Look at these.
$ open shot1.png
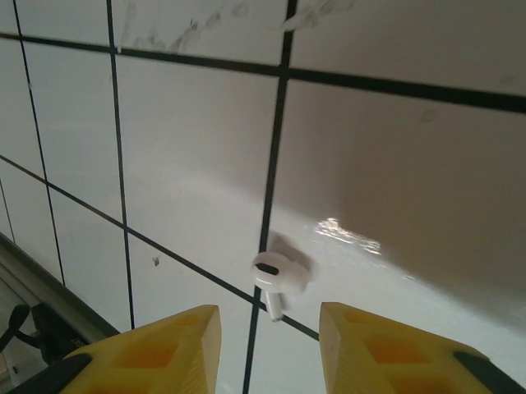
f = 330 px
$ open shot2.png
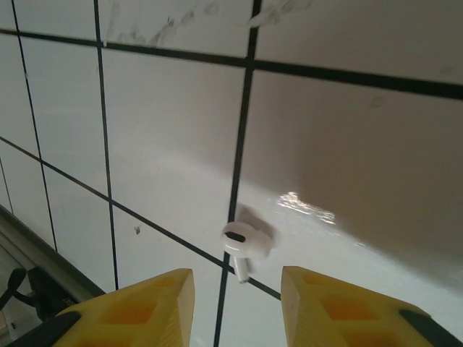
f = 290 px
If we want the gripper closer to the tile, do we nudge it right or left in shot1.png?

left

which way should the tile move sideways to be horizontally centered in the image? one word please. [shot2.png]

right

